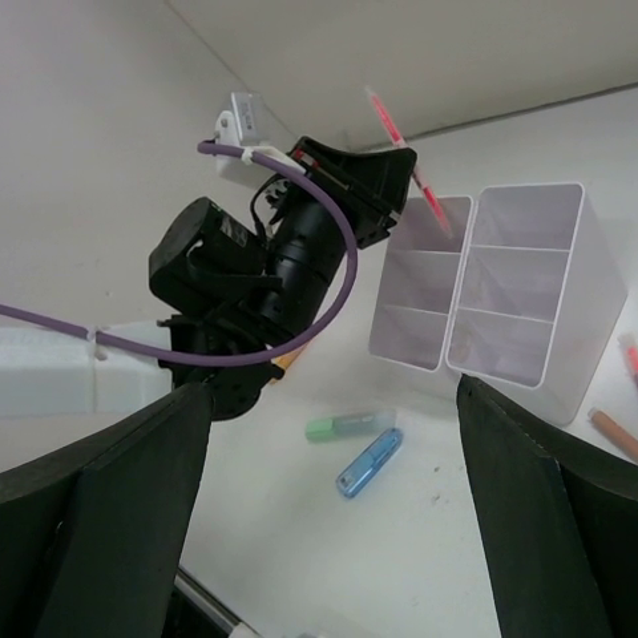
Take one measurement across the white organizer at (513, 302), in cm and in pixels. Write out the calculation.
Physical size ≈ 21.8 cm
Opposite edges: (385, 257), (617, 317)
Size in the image = √((617 − 385)² + (317 − 257)²) = 240 px
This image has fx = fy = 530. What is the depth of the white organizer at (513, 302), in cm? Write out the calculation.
Depth = focal length × physical size ÷ size in the image = 530 × 21.8 ÷ 240 = 48.1 cm
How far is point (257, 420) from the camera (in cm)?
68.9
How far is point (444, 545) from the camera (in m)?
0.440
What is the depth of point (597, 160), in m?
0.573
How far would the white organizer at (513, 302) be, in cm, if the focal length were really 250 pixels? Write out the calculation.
Depth = focal length × physical size ÷ size in the image = 250 × 21.8 ÷ 240 = 22.7 cm
